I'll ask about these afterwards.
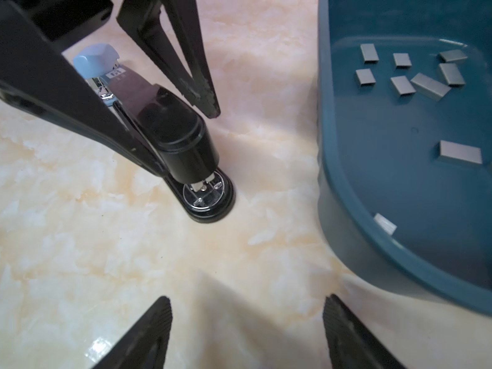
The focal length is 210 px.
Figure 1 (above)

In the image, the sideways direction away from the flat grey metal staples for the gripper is left.
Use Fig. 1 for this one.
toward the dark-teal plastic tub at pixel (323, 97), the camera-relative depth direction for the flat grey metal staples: closer
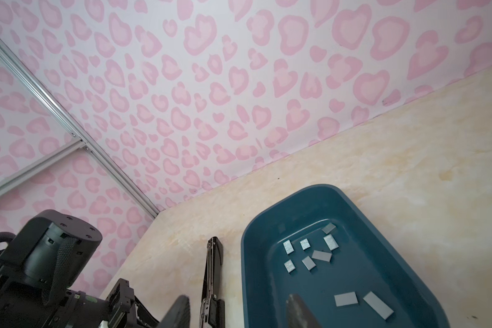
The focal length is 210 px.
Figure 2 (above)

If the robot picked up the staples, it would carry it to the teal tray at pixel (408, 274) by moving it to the right in the frame.
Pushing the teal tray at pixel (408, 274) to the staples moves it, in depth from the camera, farther
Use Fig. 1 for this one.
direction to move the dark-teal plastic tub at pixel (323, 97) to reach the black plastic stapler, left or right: left
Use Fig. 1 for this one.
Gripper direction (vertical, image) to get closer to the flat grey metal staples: up.
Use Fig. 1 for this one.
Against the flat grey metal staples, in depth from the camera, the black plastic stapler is closer.
